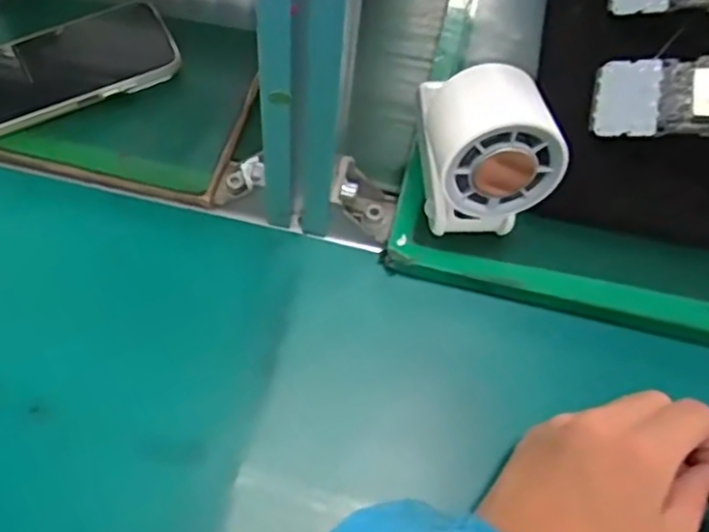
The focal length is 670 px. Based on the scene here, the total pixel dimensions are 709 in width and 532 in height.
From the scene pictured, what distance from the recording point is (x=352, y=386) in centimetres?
40.8

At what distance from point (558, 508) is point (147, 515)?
0.710ft

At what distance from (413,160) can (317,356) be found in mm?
138

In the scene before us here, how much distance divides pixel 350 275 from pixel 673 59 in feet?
0.824

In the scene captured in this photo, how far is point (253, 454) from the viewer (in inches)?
15.22

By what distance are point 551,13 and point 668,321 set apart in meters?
0.238

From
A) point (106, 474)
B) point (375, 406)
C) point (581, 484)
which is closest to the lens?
point (581, 484)

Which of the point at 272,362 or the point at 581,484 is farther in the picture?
the point at 272,362

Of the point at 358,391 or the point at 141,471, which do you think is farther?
the point at 358,391

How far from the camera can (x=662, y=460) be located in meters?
0.298

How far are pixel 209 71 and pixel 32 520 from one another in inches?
12.43

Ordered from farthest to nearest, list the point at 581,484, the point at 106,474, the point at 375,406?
the point at 375,406 → the point at 106,474 → the point at 581,484

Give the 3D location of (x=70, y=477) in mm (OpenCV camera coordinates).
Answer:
(-163, 122, 359)

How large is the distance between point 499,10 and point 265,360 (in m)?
0.321

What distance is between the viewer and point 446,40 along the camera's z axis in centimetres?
49.0

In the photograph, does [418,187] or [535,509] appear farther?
[418,187]

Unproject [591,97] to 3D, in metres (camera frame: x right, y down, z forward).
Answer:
(0.151, -0.109, 0.466)

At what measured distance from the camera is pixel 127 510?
35.9cm

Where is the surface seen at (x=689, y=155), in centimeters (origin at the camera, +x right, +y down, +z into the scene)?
(19.4, -6.4, 42.9)

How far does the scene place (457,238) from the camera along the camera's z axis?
41.6 cm

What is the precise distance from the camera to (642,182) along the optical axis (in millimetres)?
445

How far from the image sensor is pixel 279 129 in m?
0.346

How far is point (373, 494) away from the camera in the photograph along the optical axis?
0.401m
